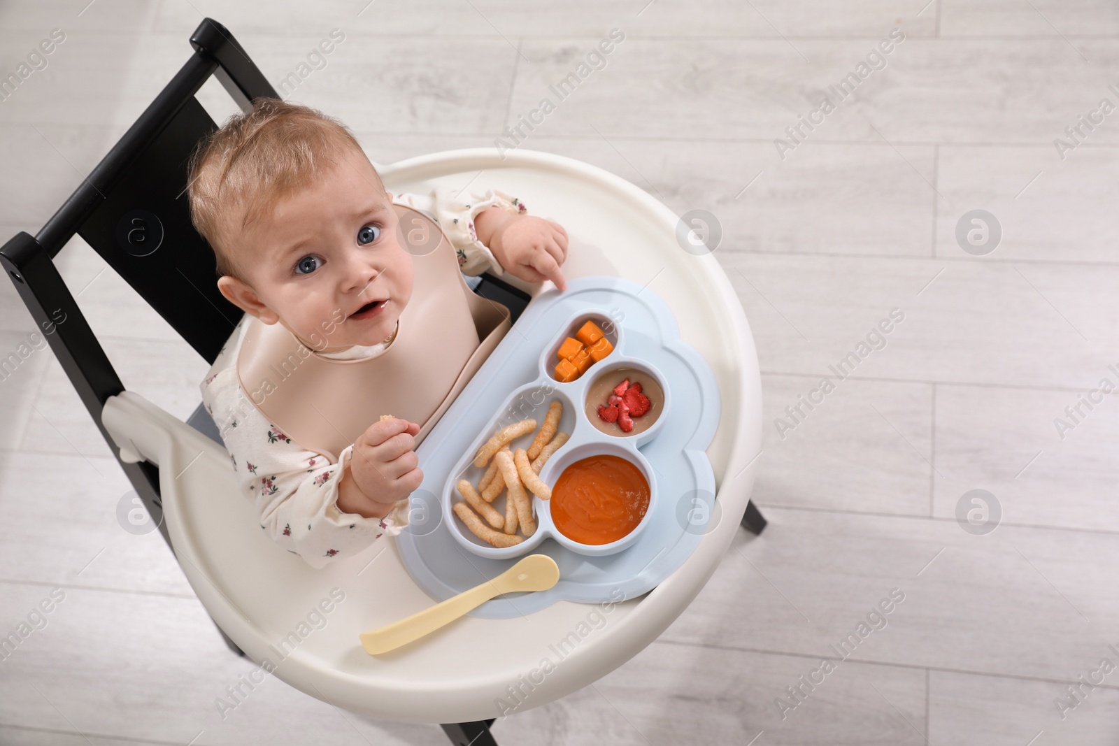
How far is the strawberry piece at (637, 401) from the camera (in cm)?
83.0
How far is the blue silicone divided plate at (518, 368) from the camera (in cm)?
81.5
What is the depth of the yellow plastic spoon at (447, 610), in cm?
75.4
